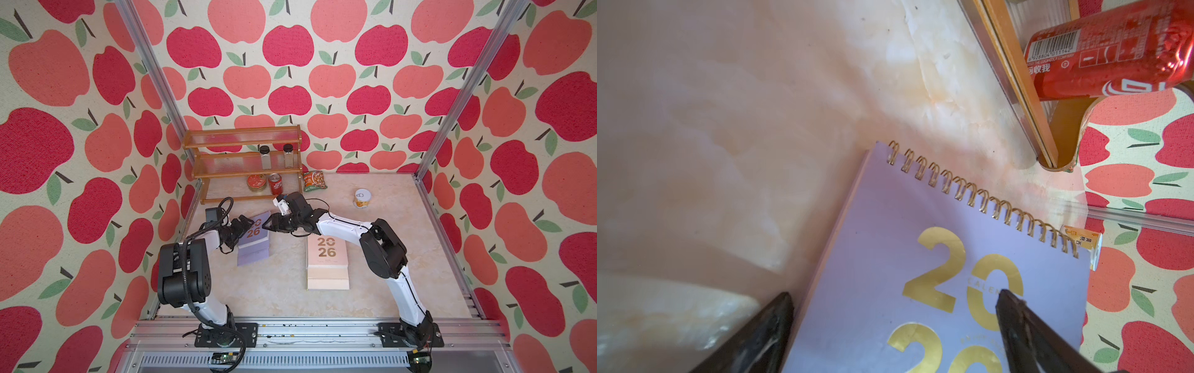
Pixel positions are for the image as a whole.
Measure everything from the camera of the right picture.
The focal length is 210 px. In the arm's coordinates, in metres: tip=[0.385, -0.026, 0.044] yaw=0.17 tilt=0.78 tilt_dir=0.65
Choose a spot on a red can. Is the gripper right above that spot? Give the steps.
Red can: at (1114, 48)
Going straight down, the gripper lands at: (877, 288)
Offset right in the picture ≈ 0.185 m
Offset up in the picture ≈ 0.136 m
Picture right, in the arm's axes = (cos(yaw), sin(yaw)) = (cos(0.17), sin(0.17)) = (0.986, 0.169)
Picture up, in the arm's axes = (-sin(yaw), cos(yaw)) = (-0.169, 0.986)
Move = offset right · picture right + offset up · picture up = 0.185 · (0.986, 0.169) + 0.136 · (-0.169, 0.986) = (0.159, 0.165) m
Goal = tip + move = (0.385, -0.026) + (0.159, 0.165) = (0.544, 0.139) m
Distance to move = √(0.159² + 0.165²) = 0.229 m
Lined up (within 0.02 m)? 0.229 ≥ 0.02, so no
